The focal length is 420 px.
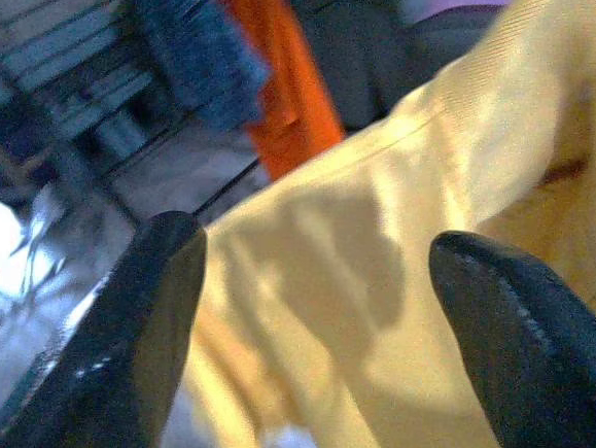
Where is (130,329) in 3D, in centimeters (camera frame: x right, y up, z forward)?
(-2.4, -1.5, 6.1)

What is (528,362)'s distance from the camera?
0.217 feet

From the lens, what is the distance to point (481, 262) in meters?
0.078

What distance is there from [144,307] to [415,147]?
0.369 feet

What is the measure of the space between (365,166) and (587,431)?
0.115m

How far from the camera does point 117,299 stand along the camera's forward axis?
0.064 metres

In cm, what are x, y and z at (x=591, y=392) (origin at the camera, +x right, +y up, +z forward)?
(3.9, -2.2, 5.6)

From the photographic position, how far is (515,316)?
0.222 feet

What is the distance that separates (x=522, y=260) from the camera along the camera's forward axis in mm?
73

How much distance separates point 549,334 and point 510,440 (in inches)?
0.90

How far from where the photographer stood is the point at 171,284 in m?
0.076

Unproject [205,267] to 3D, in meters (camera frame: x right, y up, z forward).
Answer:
(-0.023, -0.011, 0.104)

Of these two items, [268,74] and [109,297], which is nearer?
[109,297]

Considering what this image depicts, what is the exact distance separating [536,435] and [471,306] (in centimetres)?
2.5

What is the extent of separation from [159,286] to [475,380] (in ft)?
0.214

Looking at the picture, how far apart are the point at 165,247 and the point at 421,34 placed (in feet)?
3.352

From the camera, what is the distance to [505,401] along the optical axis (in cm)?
7.3

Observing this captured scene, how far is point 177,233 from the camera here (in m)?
0.085

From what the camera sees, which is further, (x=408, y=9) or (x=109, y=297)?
(x=408, y=9)

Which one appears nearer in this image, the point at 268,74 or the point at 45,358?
the point at 45,358

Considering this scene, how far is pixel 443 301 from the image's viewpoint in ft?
0.329
